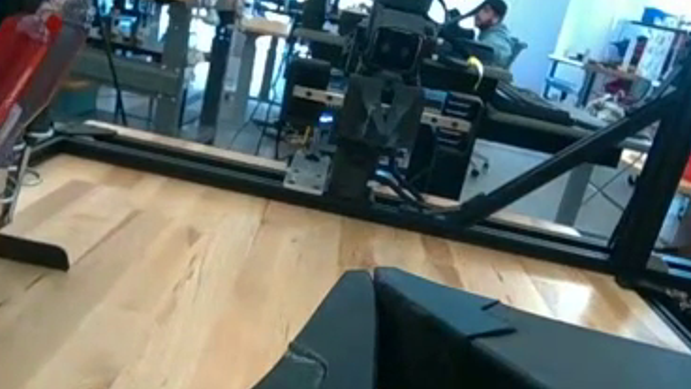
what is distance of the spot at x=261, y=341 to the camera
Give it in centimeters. 45.6 centimeters
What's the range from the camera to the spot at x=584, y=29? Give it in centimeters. 458.8 centimeters
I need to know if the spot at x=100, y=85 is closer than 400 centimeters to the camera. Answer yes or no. yes
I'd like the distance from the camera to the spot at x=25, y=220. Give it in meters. 0.554 meters
